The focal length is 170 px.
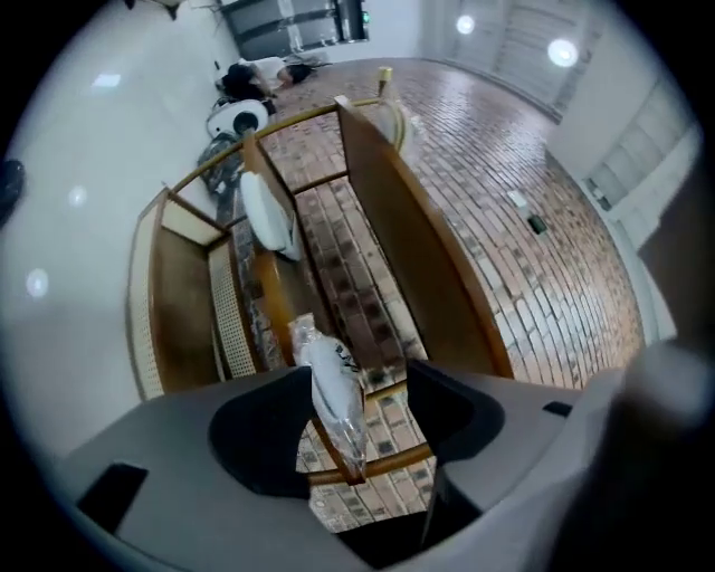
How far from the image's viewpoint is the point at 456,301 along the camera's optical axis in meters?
0.205

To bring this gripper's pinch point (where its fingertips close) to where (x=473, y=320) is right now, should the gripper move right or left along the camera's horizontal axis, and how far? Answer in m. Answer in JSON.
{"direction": "right", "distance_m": 0.130}

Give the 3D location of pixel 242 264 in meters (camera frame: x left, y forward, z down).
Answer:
(0.463, 0.595, -0.075)

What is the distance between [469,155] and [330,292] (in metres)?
1.014

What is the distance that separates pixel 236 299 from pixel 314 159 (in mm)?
776

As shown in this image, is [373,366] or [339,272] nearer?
[373,366]

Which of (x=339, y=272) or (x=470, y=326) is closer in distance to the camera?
(x=470, y=326)

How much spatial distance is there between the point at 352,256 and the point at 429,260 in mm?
358

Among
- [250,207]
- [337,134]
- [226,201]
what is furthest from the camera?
[337,134]

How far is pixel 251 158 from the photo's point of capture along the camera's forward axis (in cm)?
23.1

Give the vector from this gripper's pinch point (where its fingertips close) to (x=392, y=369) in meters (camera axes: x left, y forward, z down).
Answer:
(-0.090, 0.347, 0.199)

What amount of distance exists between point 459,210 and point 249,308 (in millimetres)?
878

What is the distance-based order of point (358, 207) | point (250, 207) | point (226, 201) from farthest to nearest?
1. point (226, 201)
2. point (358, 207)
3. point (250, 207)

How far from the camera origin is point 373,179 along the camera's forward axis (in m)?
0.315

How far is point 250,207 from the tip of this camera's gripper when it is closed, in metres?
0.185

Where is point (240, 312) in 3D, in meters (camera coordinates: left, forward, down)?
(0.388, 0.485, 0.097)

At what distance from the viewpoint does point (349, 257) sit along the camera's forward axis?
0.569 metres

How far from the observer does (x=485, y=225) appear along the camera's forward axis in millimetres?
557

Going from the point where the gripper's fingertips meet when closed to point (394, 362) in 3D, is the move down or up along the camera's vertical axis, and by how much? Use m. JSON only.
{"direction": "down", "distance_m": 0.180}

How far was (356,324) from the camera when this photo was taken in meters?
0.505

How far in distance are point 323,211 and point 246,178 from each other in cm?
52.8

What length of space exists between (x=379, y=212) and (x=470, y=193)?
0.540 m

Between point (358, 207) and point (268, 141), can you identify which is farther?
point (268, 141)

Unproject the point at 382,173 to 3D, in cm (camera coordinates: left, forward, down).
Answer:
(-4.0, 26.1, -18.9)

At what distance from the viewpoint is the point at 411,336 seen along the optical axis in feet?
1.554

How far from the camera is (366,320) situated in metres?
0.505

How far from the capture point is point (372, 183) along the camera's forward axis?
33.7 centimetres
